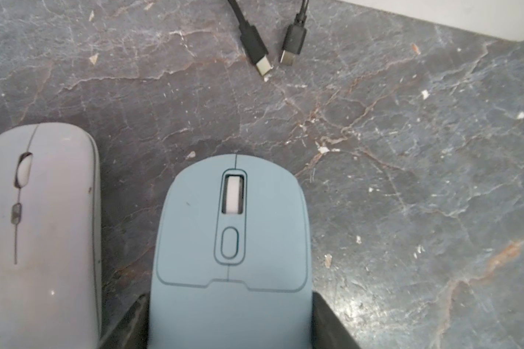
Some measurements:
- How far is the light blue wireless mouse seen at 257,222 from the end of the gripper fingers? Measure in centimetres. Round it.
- 3 centimetres.
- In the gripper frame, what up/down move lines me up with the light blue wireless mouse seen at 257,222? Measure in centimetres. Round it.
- Up: 3 centimetres.
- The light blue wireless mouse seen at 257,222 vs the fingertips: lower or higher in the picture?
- Higher.
